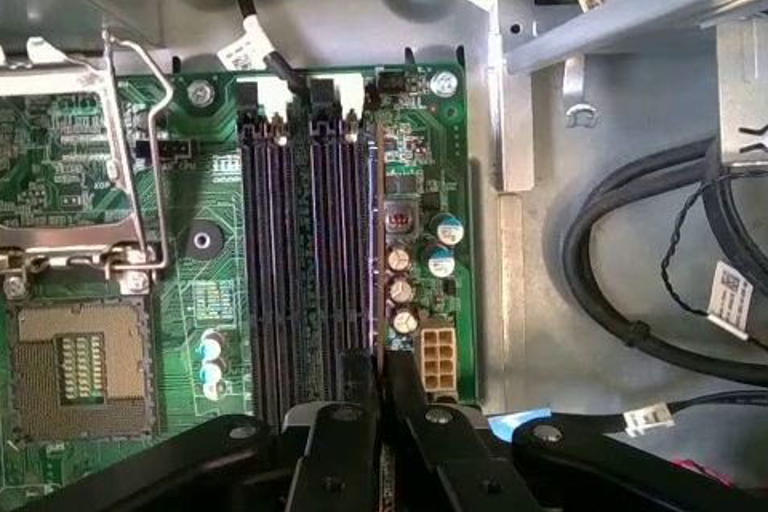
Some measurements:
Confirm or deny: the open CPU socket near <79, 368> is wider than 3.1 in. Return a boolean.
False
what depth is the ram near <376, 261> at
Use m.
Depth: 0.179 m.
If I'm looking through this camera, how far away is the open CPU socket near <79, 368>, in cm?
About 18.6 cm from the camera.
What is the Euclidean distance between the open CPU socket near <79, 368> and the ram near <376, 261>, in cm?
Approximately 9.4 cm.
